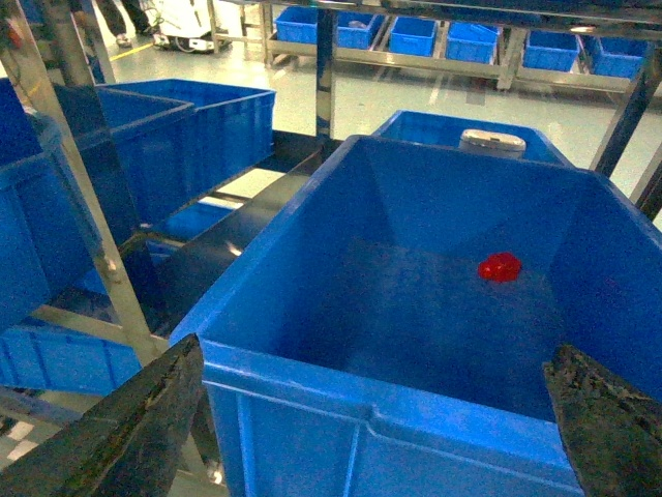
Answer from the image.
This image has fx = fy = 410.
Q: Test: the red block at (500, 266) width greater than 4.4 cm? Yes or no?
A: Yes.
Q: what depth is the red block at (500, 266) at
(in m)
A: About 0.609 m.
